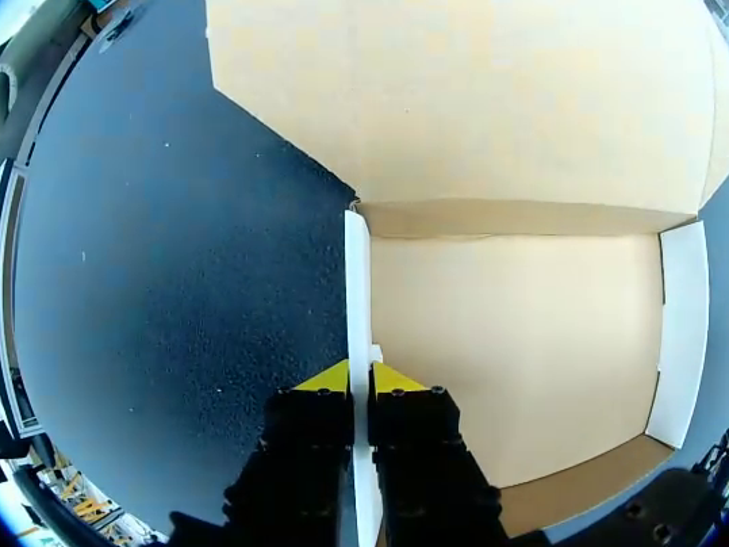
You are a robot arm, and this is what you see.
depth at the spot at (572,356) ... 0.10 m.
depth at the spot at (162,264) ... 0.13 m.
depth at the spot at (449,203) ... 0.11 m.
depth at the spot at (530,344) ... 0.10 m.
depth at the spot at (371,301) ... 0.11 m.
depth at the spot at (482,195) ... 0.11 m.
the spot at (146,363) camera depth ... 0.13 m.
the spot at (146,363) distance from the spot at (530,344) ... 0.20 m.
